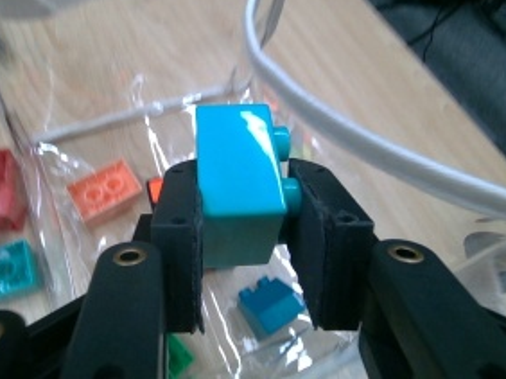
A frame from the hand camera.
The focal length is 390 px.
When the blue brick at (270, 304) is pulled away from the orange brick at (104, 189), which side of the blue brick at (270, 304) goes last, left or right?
Left
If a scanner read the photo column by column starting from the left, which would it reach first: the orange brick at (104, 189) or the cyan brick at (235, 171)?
The orange brick
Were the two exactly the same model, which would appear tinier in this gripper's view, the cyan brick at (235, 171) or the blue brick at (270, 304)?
The blue brick
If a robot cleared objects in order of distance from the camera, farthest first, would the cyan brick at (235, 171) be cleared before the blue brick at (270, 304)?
No
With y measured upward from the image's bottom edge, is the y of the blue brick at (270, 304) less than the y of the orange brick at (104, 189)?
Yes
